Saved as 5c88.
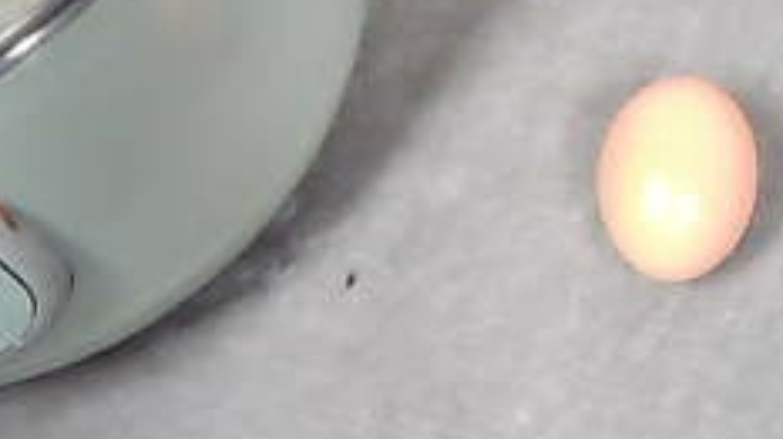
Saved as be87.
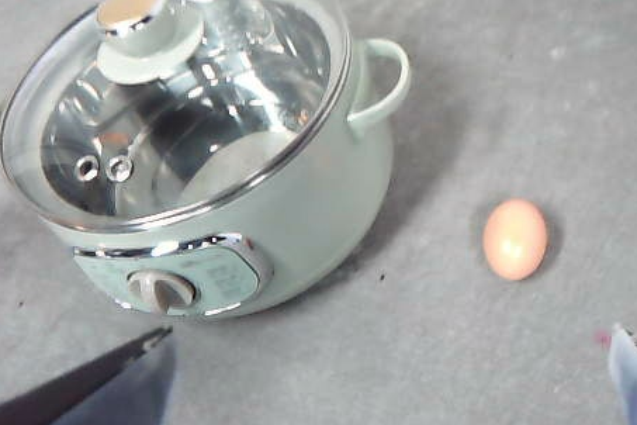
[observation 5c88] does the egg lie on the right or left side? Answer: right
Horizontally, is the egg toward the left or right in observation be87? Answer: right
